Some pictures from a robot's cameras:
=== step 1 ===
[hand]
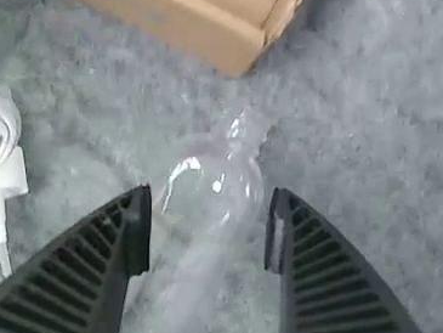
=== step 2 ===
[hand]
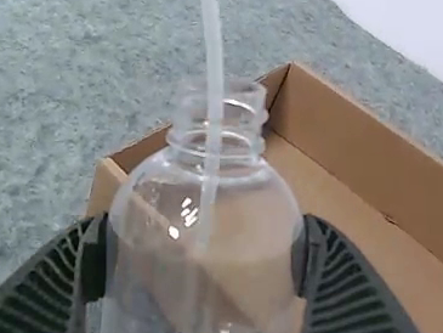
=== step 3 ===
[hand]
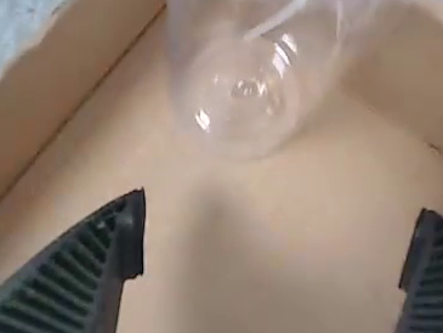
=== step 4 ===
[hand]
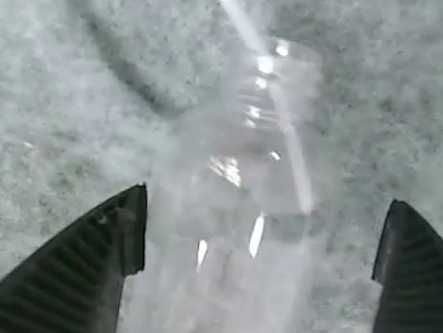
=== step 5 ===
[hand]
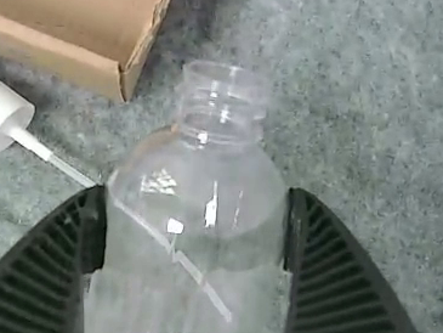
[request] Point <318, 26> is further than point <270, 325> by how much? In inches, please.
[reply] Point <318, 26> sits 1.3 inches further back.
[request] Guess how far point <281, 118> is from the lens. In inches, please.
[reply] It's about 8.5 inches away.
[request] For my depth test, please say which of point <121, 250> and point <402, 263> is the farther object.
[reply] Point <402, 263> is farther.
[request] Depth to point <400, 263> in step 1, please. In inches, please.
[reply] Somewhere near 8.9 inches.
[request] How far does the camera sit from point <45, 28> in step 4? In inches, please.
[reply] Depth: 4.9 inches.
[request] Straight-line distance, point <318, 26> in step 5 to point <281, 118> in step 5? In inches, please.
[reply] ~1.6 inches
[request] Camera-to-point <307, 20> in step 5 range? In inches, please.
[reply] 8.7 inches, roughly.
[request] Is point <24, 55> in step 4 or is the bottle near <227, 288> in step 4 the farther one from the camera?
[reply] The bottle near <227, 288> in step 4, it's more distant.
